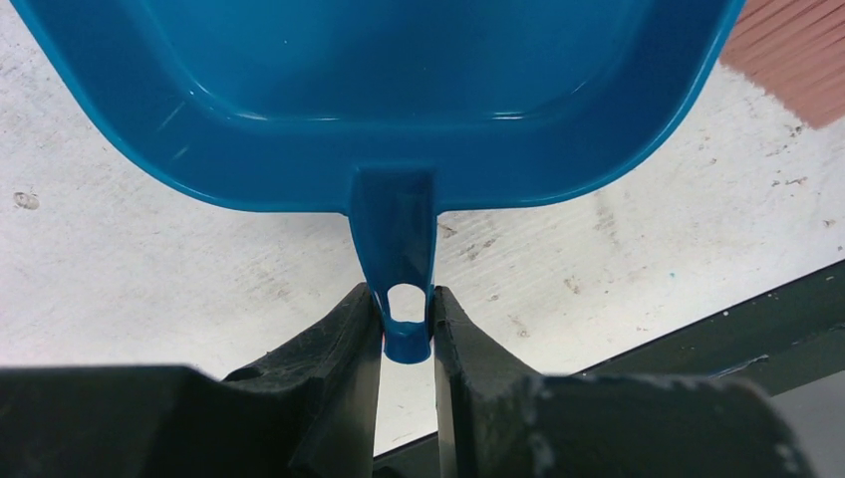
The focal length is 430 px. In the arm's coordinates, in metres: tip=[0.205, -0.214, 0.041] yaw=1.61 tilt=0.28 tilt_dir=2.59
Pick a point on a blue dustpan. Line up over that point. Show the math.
Blue dustpan: at (389, 112)
Spot straight below the gripper: (405, 293)
Error right in the image ≈ -0.003 m
Error up in the image ≈ 0.060 m
Image right, in the arm's axes = (cos(yaw), sin(yaw)) = (cos(1.61), sin(1.61)) = (-0.039, 0.999)
Image up, in the arm's axes = (-sin(yaw), cos(yaw)) = (-0.999, -0.039)
Move = error right × image right + error up × image up = -0.003 × (-0.039, 0.999) + 0.060 × (-0.999, -0.039) = (-0.060, -0.005) m
Goal = tip + move = (0.205, -0.214) + (-0.060, -0.005) = (0.145, -0.219) m
Distance to move = √((-0.060)² + (-0.005)²) = 0.060 m
Lined up already (within 0.02 m)? 0.060 ≥ 0.02, so no
